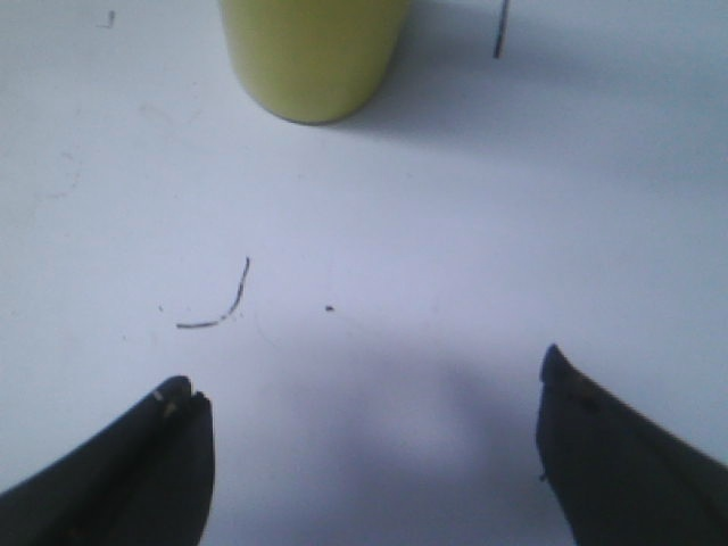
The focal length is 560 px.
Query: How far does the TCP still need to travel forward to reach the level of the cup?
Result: 88 millimetres.
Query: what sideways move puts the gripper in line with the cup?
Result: Left 19 millimetres.
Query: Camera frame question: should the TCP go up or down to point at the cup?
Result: Up.
